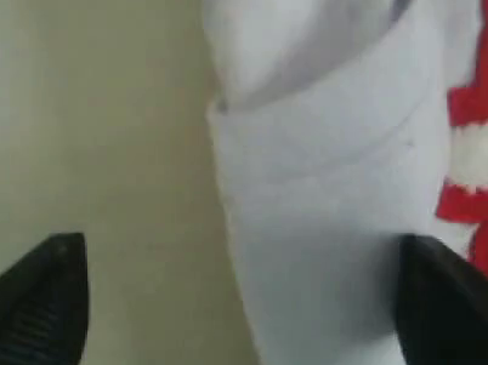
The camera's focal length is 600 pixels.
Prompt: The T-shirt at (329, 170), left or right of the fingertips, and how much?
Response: My estimate is 1.6 centimetres right.

